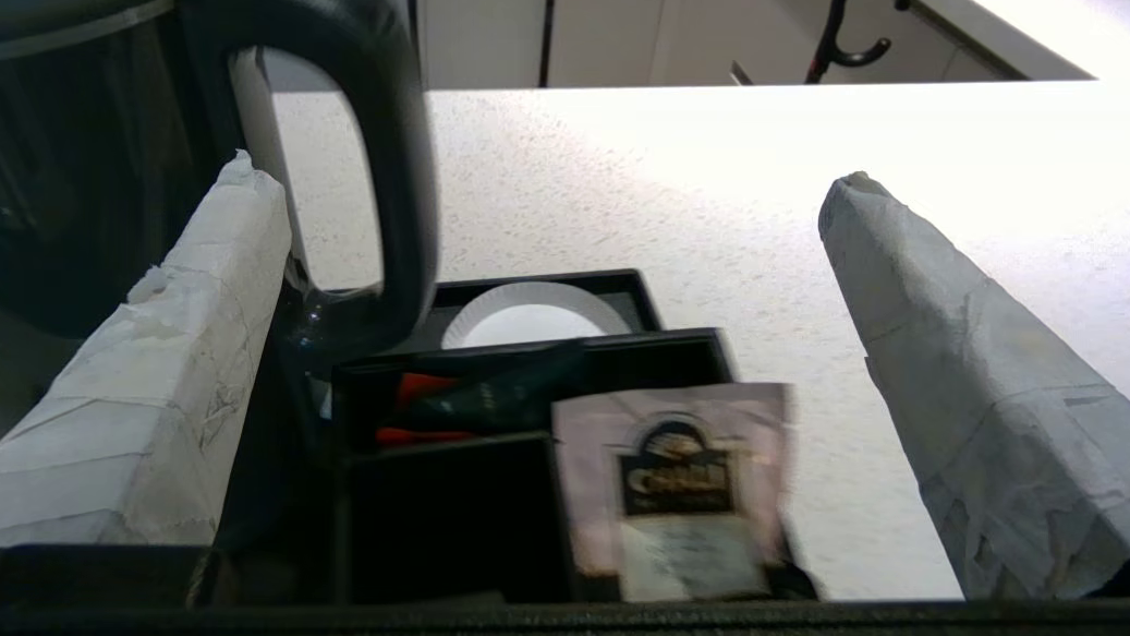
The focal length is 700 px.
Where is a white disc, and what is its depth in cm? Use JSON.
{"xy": [529, 320], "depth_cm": 40.8}
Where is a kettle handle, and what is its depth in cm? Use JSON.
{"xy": [392, 178], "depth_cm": 21.5}
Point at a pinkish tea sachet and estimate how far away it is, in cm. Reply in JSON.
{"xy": [671, 493], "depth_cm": 25.9}
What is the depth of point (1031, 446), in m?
0.071
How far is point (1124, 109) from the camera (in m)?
0.663
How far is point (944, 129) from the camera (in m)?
0.609
